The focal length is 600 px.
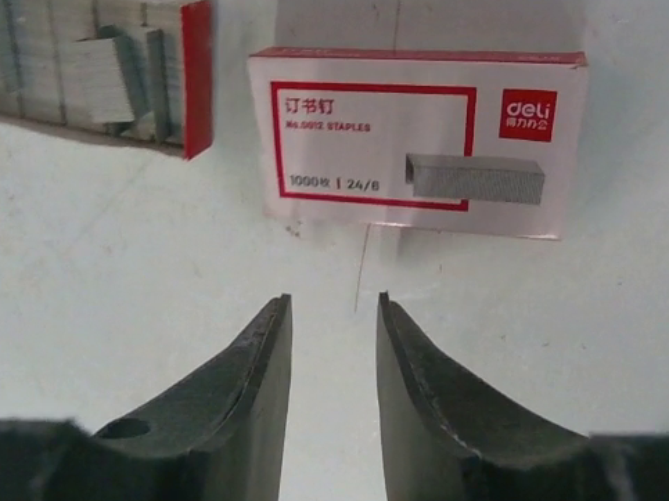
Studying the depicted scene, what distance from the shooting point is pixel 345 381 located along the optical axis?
181 mm

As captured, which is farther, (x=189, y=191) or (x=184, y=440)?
(x=189, y=191)

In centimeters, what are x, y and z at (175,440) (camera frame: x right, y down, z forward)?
(-1.8, 2.2, 6.8)

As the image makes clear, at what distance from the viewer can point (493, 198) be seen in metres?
0.125

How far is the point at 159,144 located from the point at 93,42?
0.089 ft

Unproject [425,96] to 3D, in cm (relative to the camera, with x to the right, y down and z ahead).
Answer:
(1.8, -3.1, 11.9)

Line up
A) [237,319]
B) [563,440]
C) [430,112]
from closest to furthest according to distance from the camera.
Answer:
[563,440] < [430,112] < [237,319]

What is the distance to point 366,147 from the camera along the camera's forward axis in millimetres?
127

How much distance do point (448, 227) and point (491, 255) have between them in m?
0.023

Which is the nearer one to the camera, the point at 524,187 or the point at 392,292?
the point at 524,187

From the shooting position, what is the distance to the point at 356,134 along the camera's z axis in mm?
126

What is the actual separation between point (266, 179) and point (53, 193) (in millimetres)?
79

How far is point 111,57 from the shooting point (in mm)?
137

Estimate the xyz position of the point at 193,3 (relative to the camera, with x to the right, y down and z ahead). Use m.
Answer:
(-0.031, -0.054, 0.129)

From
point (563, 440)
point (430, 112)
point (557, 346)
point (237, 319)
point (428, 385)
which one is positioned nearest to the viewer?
point (563, 440)

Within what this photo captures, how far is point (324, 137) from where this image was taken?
0.422 feet

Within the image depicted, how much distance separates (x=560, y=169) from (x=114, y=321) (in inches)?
5.76

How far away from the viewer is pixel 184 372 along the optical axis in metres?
0.199

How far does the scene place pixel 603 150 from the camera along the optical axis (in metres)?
0.129

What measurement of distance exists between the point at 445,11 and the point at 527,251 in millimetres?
59

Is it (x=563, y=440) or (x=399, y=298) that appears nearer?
(x=563, y=440)

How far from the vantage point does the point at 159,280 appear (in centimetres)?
18.2

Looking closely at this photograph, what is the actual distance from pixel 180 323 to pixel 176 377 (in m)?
0.024
